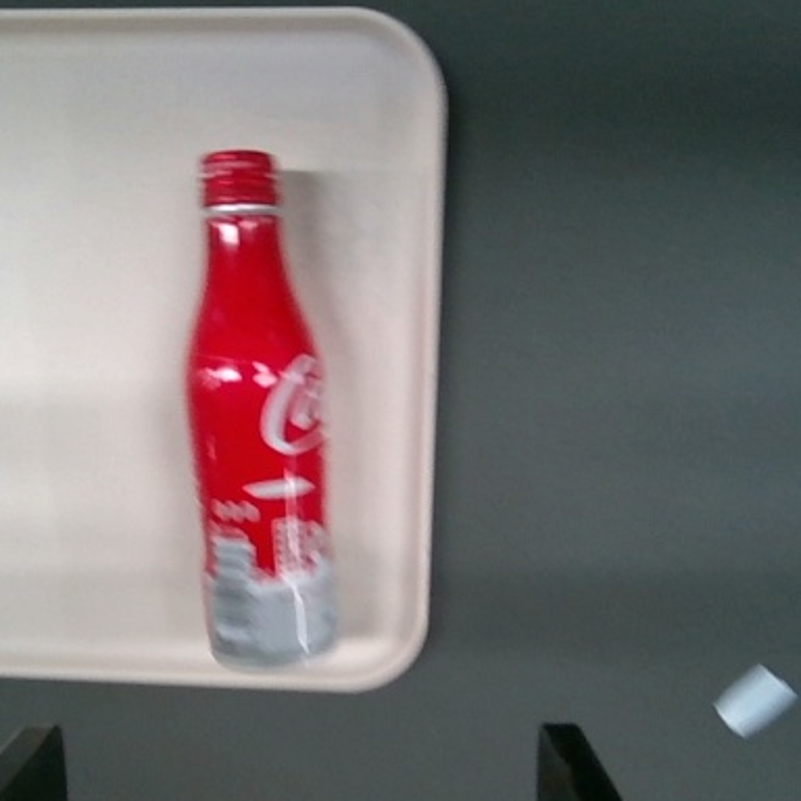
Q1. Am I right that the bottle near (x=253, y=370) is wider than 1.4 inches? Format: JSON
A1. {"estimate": true}

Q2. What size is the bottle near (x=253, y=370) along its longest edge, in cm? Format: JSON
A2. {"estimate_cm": 19.0}

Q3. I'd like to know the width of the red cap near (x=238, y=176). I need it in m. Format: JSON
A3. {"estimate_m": 0.025}

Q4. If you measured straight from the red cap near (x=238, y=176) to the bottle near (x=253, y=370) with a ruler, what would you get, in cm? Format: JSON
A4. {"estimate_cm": 6.9}

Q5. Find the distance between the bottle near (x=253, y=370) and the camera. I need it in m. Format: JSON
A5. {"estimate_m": 0.285}

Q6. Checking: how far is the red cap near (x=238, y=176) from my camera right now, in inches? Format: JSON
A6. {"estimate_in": 11.2}

